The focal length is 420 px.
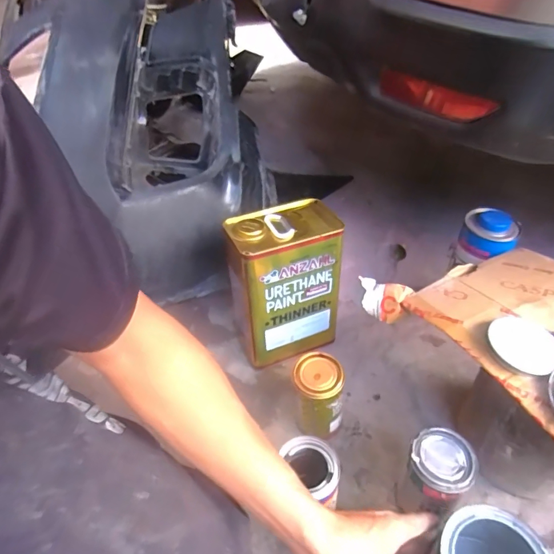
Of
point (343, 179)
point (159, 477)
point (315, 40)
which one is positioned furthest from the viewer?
point (343, 179)

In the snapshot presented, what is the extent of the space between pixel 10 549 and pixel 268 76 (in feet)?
5.468

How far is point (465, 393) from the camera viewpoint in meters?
0.635

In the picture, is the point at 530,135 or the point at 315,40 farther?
the point at 315,40

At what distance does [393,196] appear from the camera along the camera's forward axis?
1.097 metres

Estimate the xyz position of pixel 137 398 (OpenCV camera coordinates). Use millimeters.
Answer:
(-124, 108, 371)

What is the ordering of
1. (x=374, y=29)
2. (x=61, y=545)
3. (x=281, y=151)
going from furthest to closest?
1. (x=281, y=151)
2. (x=374, y=29)
3. (x=61, y=545)

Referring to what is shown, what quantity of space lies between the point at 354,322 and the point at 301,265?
0.237m

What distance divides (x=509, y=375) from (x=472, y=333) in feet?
0.208

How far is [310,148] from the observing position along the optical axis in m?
1.327

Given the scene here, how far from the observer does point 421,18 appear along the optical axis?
1.595 ft

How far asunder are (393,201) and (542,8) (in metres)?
0.653

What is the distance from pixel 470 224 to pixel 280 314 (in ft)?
1.087

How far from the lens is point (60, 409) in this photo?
15.81 inches

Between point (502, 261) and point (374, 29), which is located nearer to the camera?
point (374, 29)

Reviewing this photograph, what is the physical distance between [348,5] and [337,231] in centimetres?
32.7

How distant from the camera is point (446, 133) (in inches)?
22.07

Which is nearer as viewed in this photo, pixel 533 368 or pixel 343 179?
pixel 533 368

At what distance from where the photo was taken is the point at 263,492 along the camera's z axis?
1.234 ft

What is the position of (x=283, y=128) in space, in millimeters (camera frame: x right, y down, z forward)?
(23, -504, 1417)

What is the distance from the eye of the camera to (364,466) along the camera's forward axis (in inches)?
22.87

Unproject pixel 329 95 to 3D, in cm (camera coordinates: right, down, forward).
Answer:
(17.7, -61.2, 140.4)

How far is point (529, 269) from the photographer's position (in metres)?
0.571
